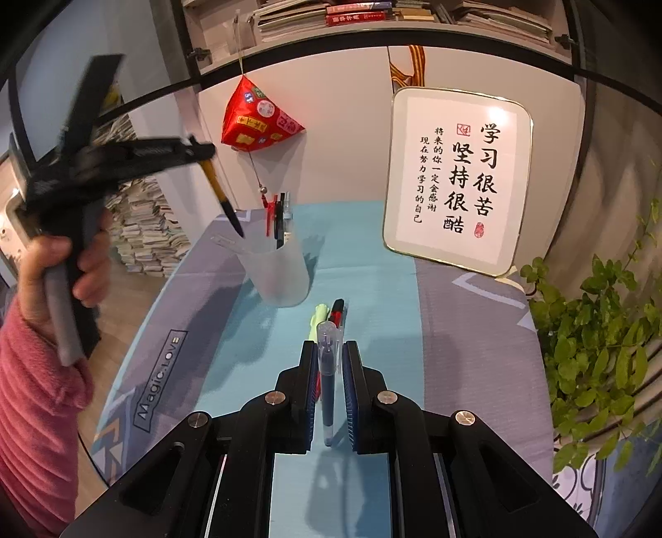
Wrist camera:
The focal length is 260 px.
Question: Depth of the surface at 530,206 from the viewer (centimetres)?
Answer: 55.6 centimetres.

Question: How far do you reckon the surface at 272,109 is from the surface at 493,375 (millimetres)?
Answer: 633 millimetres.

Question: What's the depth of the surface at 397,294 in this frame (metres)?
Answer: 0.315 metres.

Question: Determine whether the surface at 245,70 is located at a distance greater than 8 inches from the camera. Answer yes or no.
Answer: Yes.

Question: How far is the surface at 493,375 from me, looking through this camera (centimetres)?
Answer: 21.8 centimetres.

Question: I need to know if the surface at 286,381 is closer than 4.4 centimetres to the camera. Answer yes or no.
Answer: No.

